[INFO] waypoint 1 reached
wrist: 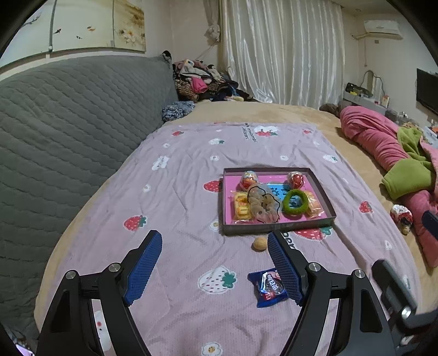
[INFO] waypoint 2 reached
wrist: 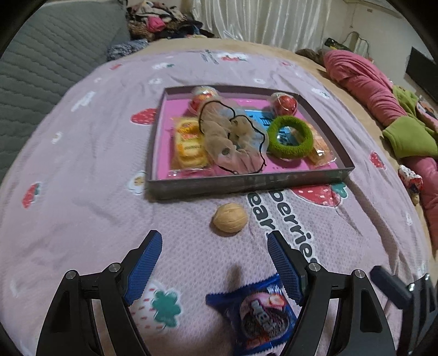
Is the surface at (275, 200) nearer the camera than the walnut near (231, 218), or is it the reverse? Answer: walnut near (231, 218)
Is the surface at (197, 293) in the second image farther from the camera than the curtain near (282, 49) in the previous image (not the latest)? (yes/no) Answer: no
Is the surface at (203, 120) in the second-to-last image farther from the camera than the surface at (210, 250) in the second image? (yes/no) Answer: yes
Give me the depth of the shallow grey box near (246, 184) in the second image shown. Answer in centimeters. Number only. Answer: 19.7
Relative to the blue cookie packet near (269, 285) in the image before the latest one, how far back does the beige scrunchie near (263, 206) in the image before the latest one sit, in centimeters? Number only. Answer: 15.9
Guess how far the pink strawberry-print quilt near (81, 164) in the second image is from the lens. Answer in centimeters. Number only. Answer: 20.1
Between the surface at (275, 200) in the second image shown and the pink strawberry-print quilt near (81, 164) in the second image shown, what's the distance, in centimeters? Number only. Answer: 28.9
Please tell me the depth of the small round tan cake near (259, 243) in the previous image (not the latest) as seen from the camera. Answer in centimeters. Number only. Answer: 35.0
